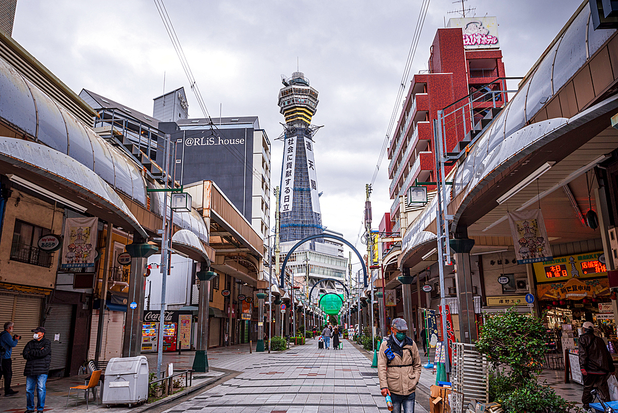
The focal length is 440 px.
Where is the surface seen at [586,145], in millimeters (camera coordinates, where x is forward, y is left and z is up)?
(8609, -5374, 1180)

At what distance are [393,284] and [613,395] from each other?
32.4 metres

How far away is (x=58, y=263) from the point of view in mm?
16531

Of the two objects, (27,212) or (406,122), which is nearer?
(27,212)

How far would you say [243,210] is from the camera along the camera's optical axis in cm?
6197

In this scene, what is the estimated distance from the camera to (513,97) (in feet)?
28.8

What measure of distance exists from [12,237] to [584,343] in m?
15.9

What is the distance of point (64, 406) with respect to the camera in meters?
10.6

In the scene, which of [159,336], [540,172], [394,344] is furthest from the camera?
[159,336]

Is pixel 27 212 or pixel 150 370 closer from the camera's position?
pixel 27 212

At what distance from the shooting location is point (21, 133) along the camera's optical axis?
873cm

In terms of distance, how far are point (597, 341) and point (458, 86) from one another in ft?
125

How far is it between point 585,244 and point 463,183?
9878mm

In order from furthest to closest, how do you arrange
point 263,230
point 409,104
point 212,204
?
point 263,230
point 409,104
point 212,204

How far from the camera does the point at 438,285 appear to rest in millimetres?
32344

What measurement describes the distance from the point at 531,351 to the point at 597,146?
14.1 ft

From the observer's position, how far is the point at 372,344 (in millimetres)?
32406

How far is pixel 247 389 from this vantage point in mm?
13852

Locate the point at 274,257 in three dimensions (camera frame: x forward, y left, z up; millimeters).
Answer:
(65000, 5111, -7463)

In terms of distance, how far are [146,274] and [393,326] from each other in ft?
41.5

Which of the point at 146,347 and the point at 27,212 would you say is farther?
the point at 146,347

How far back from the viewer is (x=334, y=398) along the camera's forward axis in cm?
1182

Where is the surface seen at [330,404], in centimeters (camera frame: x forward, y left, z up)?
(1095, -53, -487)
